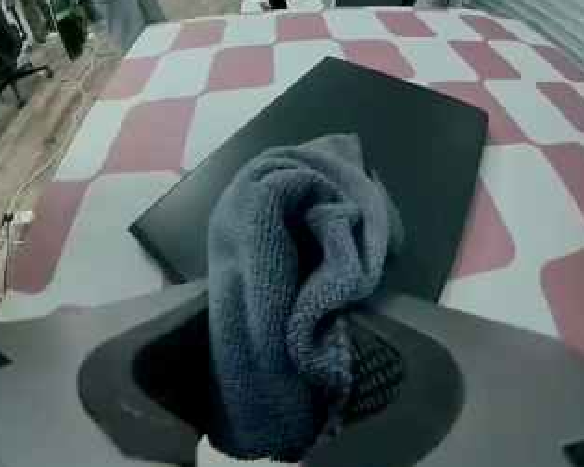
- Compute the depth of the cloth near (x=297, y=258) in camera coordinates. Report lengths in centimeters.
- ~8.8 centimetres
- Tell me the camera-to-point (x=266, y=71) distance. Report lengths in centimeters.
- ~22.9 centimetres
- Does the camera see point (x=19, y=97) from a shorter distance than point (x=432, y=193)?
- No
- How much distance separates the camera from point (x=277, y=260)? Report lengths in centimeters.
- ~8.3 centimetres
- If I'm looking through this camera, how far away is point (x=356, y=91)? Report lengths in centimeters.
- ~19.4 centimetres
